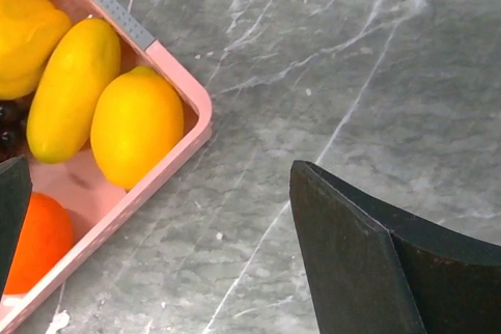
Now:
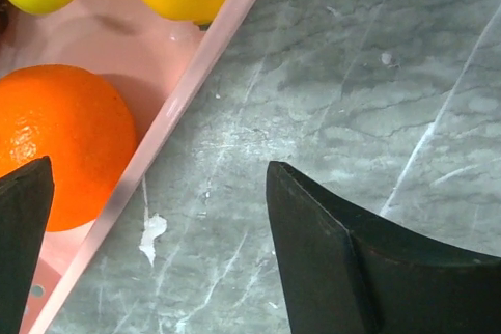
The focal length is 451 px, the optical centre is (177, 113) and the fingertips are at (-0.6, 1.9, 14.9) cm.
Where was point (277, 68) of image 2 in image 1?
[163, 228]
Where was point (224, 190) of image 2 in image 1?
[114, 300]
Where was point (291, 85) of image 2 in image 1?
[168, 240]
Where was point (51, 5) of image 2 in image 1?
[53, 160]
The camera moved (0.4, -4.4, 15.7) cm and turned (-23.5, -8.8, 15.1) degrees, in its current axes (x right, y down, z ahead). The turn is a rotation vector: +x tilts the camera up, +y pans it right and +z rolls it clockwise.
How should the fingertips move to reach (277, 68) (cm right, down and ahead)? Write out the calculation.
In image 1: (163, 228)
Lens distortion: small
With the camera's turn undone = (163, 228) rotated by (23.5, 8.8, -15.1) degrees = (238, 32)
Disparity in x = 238 - 277 = -39 px
Pixels from centre = 238 - 177 = 61 px
Depth = (focal length * move right - pixels from centre * move ahead) / disparity = (451 * 0.4 - 61 * 15.7) / (-39) = (180.4 - 957.7) / (-39) = -777.3 / (-39) = 19.9 cm
Right of the camera = (x - centre x) * depth / focal length = (277 - 177) * 19.9 / 451 = 4.4 cm
Down from the camera = (y - centre y) * depth / focal length = (68 - 113) * 19.9 / 451 = -2.0 cm
Offset = (right, down, depth) - fingertips = (4.4, -2.0, 19.9) - (-0.6, 1.9, 14.9) = (5.0, -3.9, 5.0) cm
Between the fingers? no
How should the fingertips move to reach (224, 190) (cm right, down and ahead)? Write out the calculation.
In image 1: (114, 300)
Lens distortion: small
With the camera's turn undone = (114, 300) rotated by (23.5, 8.8, -15.1) degrees = (209, 107)
Disparity in y = 107 - 190 = -83 px
Pixels from centre = 107 - 113 = -6 px
Depth = (focal length * move down - pixels from centre * move ahead) / disparity = (451 * (-4.4) - (-6) * 15.7) / (-83) = (-1984.4 - (-94.2)) / (-83) = -1890.2 / (-83) = 22.8 cm
Right of the camera = (x - centre x) * depth / focal length = (224 - 177) * 22.8 / 451 = 2.4 cm
Down from the camera = (y - centre y) * depth / focal length = (190 - 113) * 22.8 / 451 = 3.9 cm
Offset = (right, down, depth) - fingertips = (2.4, 3.9, 22.8) - (-0.6, 1.9, 14.9) = (3.0, 2.0, 7.9) cm
Between the fingers? no
